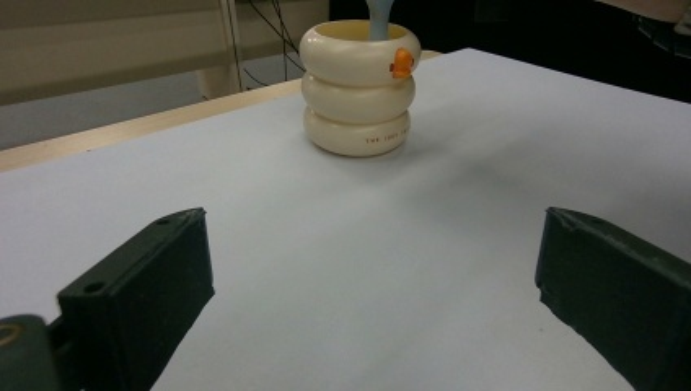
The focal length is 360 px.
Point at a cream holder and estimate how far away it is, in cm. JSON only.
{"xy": [360, 87], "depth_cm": 28.2}
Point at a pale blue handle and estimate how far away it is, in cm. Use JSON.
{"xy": [377, 18], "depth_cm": 28.3}
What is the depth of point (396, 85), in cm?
28.9
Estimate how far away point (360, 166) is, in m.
0.314
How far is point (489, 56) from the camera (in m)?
0.608
